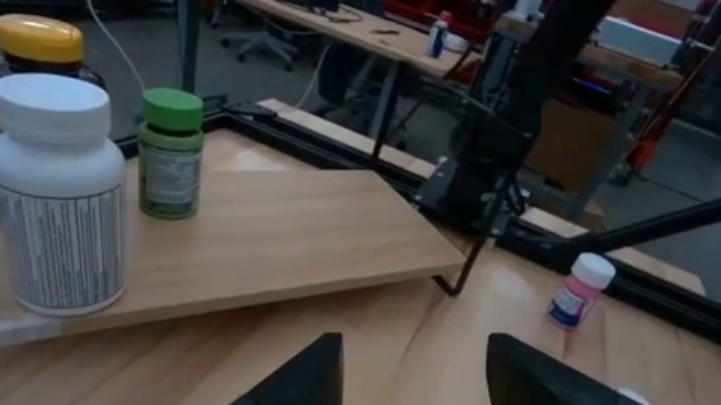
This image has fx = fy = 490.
If the arm must approach the white bottle at column 56, row 162 from the side without crossing over the small pink bottle at column 593, row 269 in the image, should it come from the left or right?
[1] right [2] left

2

Shifting my gaze from the yellow cap at column 38, row 40 to the small pink bottle at column 593, row 269 in this shot, do my eyes move right or left?
[1] right [2] left

1

A helper must lay a rope straight from the camera to one object. Which requires the shortest rope, the small pink bottle at column 593, row 269 or the yellow cap at column 38, row 40?
[1] the yellow cap [2] the small pink bottle

1

If someone blew on the yellow cap at column 38, row 40 from the side facing away from the middle of the photo, which way would it drift in the image, right or left?
[1] left [2] right

2

For someone behind the camera facing the same way, is the white bottle at column 56, row 162 on their left-hand side?
[1] no [2] yes

2

Which has less clearance from the photo's bottom edge, the white bottle at column 56, row 162 or the small pink bottle at column 593, row 269?
[1] the white bottle [2] the small pink bottle

2

